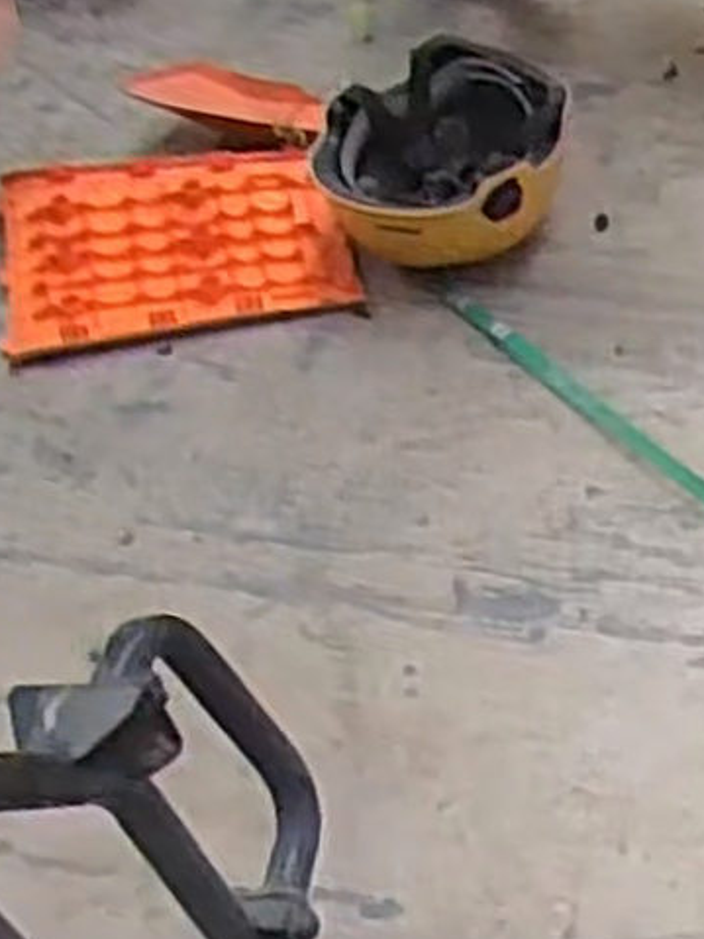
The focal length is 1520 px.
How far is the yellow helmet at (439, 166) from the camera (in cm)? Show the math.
Opposite edges: (309, 152), (559, 152)
Actual size ~ 24.2 cm
Apparent size = 559 - 309 = 250 px
Distance = focal length * actual size / apparent size = 1520 * 24.2 / 250 = 147.1 cm
